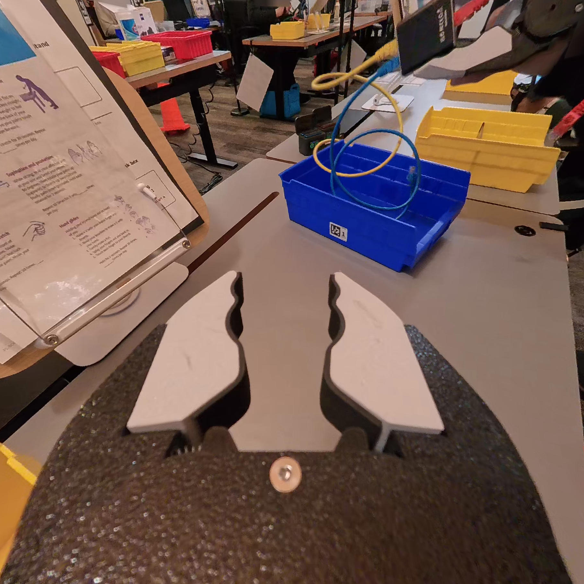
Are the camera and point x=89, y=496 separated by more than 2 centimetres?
yep
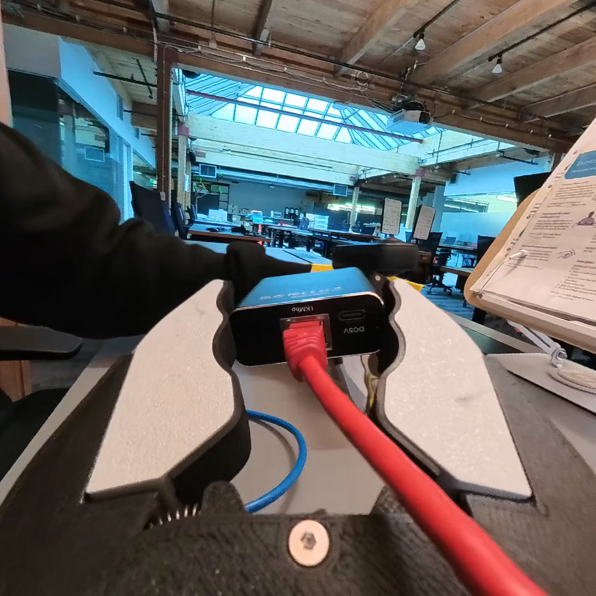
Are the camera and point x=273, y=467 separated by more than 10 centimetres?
yep
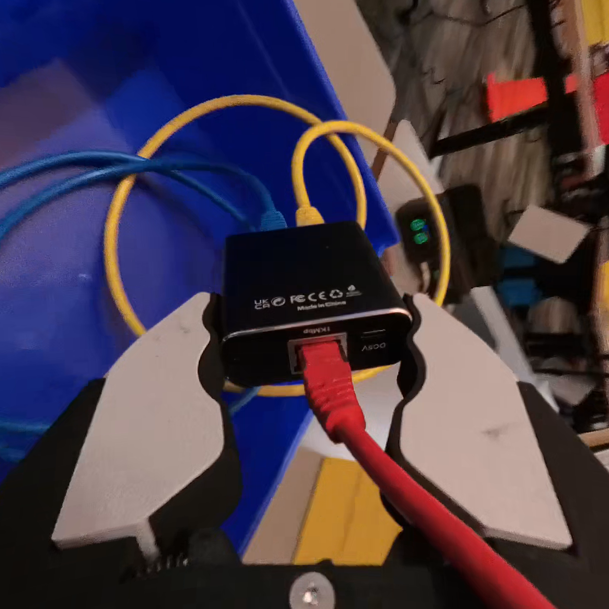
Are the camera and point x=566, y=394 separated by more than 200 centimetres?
yep
